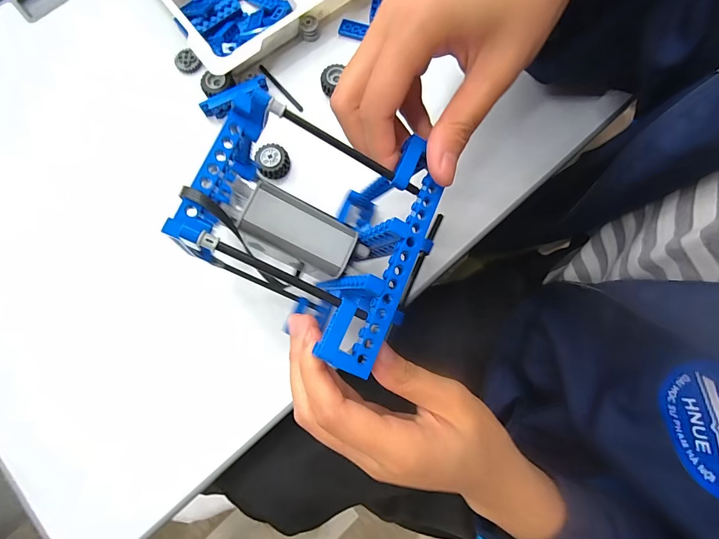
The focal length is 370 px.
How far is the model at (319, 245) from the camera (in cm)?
19.9
